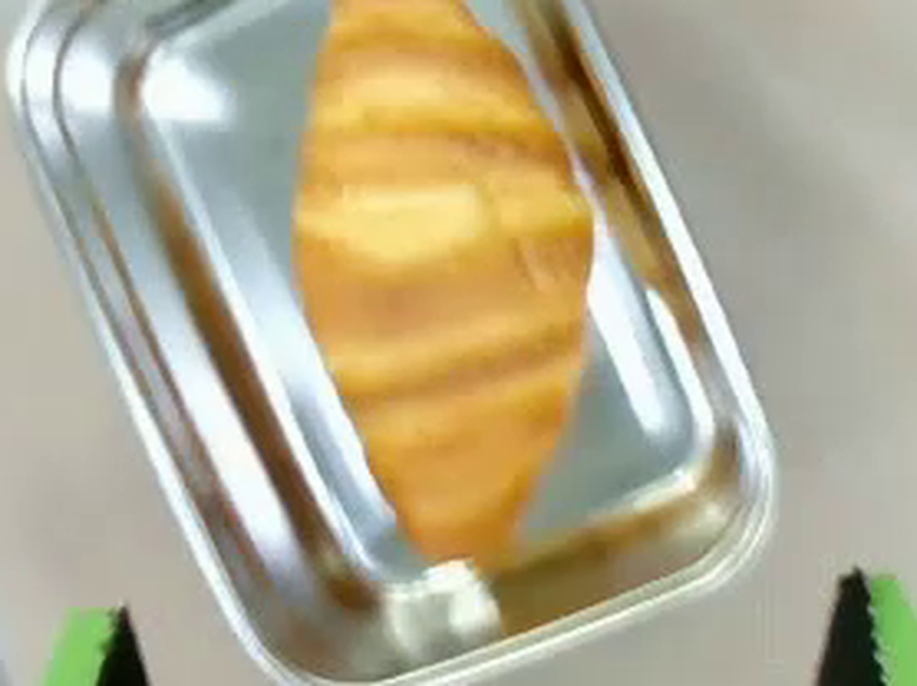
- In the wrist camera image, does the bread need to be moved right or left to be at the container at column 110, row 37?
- left
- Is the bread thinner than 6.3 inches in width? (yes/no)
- yes
